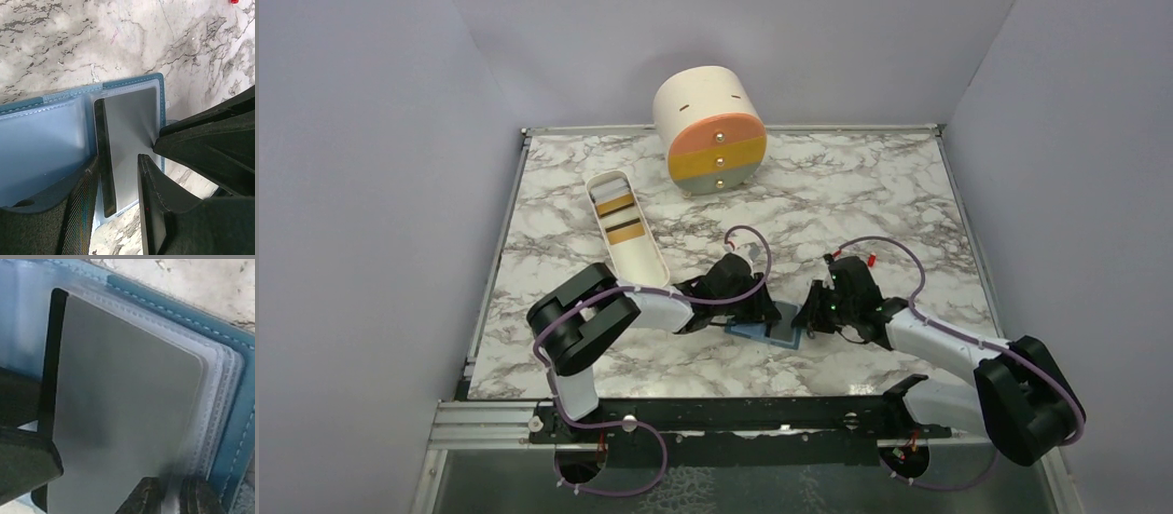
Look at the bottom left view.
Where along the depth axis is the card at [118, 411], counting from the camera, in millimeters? About 156 mm.
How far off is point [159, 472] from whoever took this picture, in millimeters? About 153 mm.
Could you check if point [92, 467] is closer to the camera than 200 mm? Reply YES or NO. YES.
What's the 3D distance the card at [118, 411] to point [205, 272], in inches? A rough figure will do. About 2 in.
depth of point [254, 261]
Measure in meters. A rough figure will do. About 0.12 m.
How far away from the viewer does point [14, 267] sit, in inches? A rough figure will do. About 7 in.
